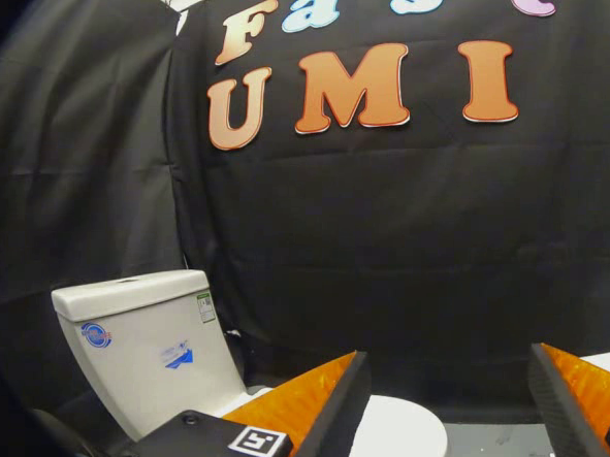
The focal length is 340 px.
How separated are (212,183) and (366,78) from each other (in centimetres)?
77.2

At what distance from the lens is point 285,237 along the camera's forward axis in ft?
4.039

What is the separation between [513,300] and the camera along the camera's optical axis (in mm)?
871

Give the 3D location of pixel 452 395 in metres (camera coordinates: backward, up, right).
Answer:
(-0.995, -0.702, 0.461)

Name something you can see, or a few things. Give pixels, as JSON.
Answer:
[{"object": "closed toilet lid", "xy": [396, 454]}]

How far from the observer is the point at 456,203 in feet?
3.061

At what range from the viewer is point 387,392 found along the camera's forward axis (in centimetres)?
112.0

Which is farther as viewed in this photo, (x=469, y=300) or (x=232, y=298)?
(x=232, y=298)

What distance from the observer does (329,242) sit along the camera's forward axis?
1144 mm

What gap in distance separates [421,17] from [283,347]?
1.529 meters

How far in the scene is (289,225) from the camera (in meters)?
1.217

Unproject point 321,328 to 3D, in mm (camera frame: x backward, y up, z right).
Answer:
(-1209, -417, 39)

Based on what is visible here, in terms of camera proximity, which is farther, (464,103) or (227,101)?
(227,101)

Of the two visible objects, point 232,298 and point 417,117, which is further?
point 232,298

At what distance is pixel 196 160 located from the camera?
1436 mm

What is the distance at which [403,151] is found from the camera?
100.0 centimetres

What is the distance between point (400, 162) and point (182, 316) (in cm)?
79.4

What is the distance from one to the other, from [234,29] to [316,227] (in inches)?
47.12
